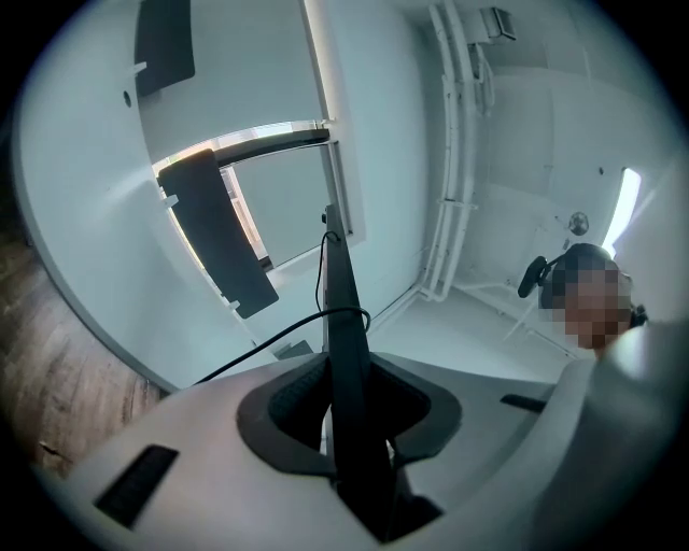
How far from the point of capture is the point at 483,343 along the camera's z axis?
1706mm

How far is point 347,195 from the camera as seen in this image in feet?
3.44

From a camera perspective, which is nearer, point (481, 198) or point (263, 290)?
point (263, 290)

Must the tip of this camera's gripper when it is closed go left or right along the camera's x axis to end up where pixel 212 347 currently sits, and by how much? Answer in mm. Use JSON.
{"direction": "left", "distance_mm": 636}

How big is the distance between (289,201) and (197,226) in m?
0.55

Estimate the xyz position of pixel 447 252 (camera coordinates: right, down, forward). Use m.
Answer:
(1.273, -0.278, 1.804)

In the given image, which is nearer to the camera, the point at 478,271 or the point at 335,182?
the point at 335,182

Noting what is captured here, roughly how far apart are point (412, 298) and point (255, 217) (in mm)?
2254

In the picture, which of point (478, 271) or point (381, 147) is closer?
point (381, 147)

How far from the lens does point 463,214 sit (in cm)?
133.5

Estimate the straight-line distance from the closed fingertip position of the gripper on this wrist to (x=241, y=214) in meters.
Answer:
0.85

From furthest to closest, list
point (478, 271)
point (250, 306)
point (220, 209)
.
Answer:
point (478, 271) > point (250, 306) > point (220, 209)

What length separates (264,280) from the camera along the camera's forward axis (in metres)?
0.67

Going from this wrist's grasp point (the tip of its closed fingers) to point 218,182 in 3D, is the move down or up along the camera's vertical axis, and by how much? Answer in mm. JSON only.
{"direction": "up", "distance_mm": 328}

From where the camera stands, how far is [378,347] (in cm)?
190.3

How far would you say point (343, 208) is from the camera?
1135 mm

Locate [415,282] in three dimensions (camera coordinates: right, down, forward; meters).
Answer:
(1.093, 0.121, 2.392)

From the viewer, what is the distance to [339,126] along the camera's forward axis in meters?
0.74

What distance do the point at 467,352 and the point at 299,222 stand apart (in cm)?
241.5

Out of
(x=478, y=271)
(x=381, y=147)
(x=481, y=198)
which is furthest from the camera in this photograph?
(x=478, y=271)

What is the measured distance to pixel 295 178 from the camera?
0.79 metres

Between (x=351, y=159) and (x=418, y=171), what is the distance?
2.829 ft

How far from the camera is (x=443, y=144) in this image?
1.17 meters

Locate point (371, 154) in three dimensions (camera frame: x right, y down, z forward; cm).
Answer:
(16.9, -74.0, 85.5)

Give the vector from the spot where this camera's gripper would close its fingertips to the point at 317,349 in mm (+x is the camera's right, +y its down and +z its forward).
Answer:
(-308, 766, 1565)

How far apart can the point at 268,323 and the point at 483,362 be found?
2.49 meters

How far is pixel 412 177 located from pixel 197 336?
187.4 centimetres
